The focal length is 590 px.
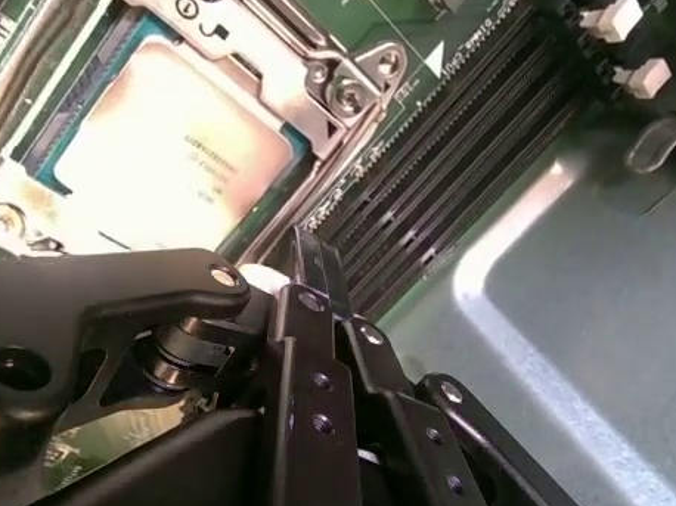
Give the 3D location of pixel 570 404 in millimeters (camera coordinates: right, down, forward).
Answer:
(56, 37, 144)

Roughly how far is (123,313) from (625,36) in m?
0.125

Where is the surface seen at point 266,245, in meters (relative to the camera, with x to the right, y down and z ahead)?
(-0.019, -0.002, 0.153)

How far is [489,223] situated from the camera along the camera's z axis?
181 millimetres

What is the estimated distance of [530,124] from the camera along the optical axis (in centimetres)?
16.7

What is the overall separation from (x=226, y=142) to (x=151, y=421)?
10.0 cm

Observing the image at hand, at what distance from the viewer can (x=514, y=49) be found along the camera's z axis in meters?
0.153

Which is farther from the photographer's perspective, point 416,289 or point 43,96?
point 416,289

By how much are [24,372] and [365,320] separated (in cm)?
7.7

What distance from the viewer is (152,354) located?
0.098m

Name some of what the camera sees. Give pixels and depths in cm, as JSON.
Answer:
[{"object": "cpu", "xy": [174, 133], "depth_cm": 12.4}]

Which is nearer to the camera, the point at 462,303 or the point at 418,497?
the point at 418,497

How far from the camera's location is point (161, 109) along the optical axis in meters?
0.121

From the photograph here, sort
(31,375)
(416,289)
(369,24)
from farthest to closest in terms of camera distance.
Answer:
(416,289), (369,24), (31,375)

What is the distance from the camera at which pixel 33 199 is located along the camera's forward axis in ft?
0.396

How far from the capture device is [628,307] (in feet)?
0.489

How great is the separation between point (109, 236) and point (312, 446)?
79 millimetres

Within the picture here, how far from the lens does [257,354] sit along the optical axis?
11.0 cm
